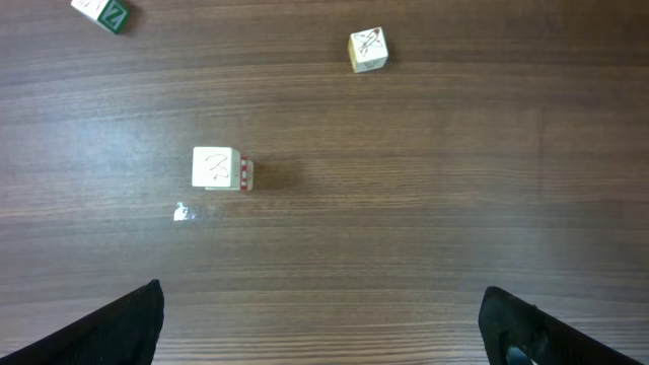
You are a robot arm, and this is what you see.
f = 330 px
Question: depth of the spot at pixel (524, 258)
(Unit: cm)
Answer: The spot at pixel (524, 258) lies at roughly 34.0 centimetres from the camera.

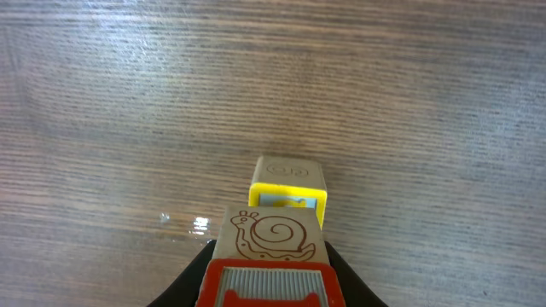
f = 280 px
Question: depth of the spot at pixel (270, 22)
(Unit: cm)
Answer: The spot at pixel (270, 22) lies at roughly 11.7 centimetres from the camera.

